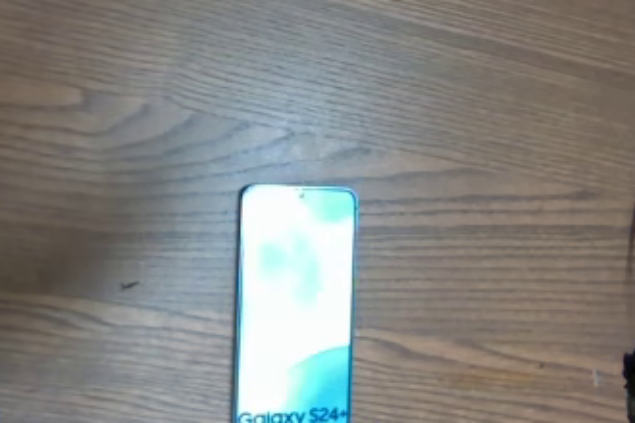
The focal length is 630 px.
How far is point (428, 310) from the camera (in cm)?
42.4
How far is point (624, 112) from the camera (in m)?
0.474
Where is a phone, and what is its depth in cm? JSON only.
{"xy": [303, 400], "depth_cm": 38.9}
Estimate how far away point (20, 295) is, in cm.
35.8
